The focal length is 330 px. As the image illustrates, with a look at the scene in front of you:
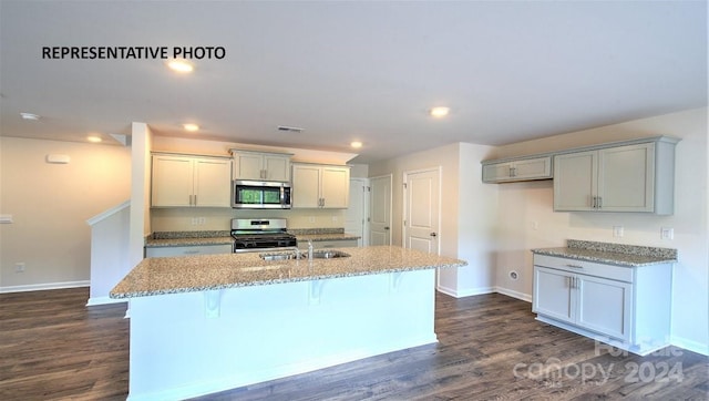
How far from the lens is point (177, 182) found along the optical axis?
436cm

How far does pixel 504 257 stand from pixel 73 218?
674cm

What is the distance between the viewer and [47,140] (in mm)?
4941

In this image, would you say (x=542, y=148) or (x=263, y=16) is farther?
(x=542, y=148)

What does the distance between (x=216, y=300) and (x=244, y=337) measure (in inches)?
15.0

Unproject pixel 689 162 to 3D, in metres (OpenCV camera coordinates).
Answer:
(3.23, -0.37, 3.14)

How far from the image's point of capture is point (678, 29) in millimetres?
1705

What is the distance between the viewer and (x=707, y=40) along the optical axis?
181cm

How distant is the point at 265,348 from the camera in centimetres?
258

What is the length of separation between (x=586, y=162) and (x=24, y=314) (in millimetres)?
6797

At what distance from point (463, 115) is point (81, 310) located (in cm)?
510

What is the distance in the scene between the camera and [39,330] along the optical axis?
3418 mm

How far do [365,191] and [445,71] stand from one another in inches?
198

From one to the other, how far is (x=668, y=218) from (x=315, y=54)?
3.77 m

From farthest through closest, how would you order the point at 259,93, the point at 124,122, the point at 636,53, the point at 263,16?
the point at 124,122
the point at 259,93
the point at 636,53
the point at 263,16

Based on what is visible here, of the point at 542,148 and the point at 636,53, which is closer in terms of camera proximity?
the point at 636,53

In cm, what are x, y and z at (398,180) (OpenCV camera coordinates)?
(83, -39, 618)

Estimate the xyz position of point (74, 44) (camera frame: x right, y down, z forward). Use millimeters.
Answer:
(-1682, -936, 1958)

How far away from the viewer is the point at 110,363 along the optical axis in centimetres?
274

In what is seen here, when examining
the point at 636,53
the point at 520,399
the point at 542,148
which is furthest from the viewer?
the point at 542,148

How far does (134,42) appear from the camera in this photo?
1918 millimetres

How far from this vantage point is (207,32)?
1791mm

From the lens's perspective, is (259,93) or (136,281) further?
(259,93)
